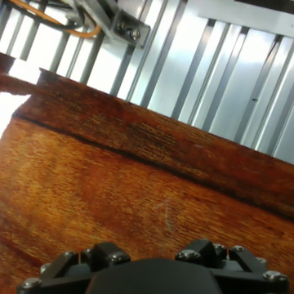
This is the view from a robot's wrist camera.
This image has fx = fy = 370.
What is the Euclidean distance between the surface at 218,121 and the surface at 206,29? -> Approximately 112 millimetres.
From where this photo was taken, how far away is the slatted metal bed at 286,106? -> Approximately 429 millimetres.
What depth would a depth sensor at the camera report for the surface at 168,116? -> Approximately 443 millimetres.
What's the straight distance from the surface at 268,70 over to the slatted metal bed at 286,106? -> Approximately 48 millimetres.
Find the depth of the surface at 226,218. -> Approximately 434 millimetres.
does the surface at 206,29 exceed 300 millimetres in distance from the camera -> Yes.
Estimate the distance that separates the surface at 235,32 and the surface at 69,29. -> Approximately 198 millimetres.
